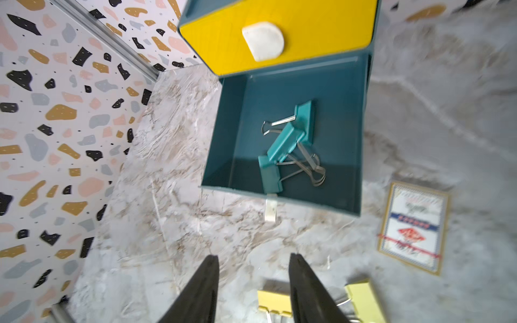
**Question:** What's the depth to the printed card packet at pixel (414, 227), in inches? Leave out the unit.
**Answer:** 8.6

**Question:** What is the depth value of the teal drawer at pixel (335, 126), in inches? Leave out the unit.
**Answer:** 9.4

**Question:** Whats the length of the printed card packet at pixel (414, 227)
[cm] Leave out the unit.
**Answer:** 8.8

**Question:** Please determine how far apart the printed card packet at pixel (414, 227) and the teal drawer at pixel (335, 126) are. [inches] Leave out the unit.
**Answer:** 5.7

